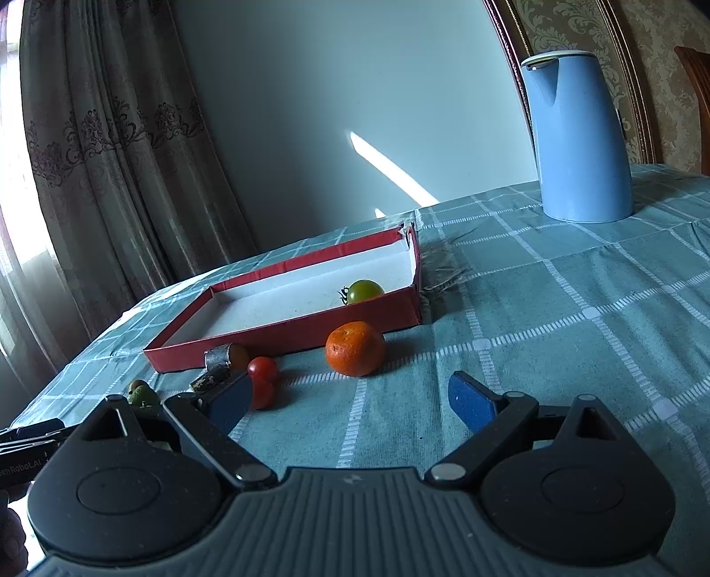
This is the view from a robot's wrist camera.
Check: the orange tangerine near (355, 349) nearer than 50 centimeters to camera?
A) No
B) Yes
B)
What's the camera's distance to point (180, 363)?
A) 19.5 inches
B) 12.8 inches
B)
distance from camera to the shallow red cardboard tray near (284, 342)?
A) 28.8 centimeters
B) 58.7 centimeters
A)
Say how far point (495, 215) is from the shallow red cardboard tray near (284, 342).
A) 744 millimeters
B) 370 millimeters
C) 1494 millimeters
B)
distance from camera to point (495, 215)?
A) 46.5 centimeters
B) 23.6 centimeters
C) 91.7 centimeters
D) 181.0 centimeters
A)
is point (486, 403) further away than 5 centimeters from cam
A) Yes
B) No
A)
